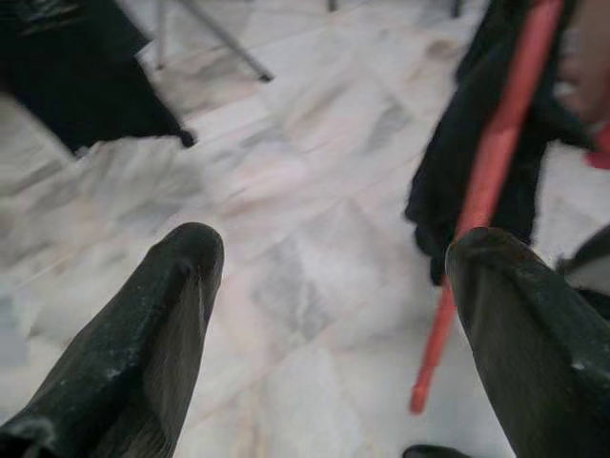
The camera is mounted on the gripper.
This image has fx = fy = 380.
Locate a red bar and estimate the distance from the camera (cm).
Answer: column 485, row 180, 28.0 cm
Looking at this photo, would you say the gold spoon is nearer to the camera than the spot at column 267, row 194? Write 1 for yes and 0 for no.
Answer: gold spoon not found
